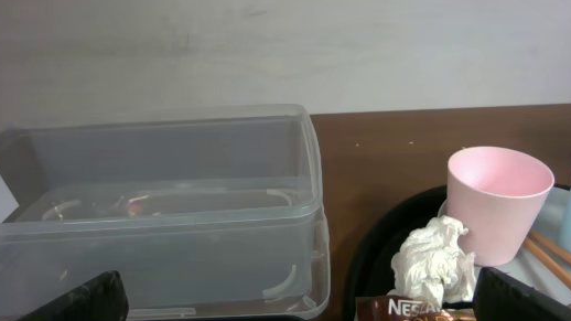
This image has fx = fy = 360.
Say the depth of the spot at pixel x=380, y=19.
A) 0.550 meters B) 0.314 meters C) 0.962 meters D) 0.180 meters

A)

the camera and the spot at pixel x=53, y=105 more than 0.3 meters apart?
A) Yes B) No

A)

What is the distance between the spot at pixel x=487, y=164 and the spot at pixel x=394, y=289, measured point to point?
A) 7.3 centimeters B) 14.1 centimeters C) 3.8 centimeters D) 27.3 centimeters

B)

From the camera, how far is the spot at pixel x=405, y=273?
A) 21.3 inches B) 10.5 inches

B)

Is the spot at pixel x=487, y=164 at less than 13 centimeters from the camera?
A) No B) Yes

A)

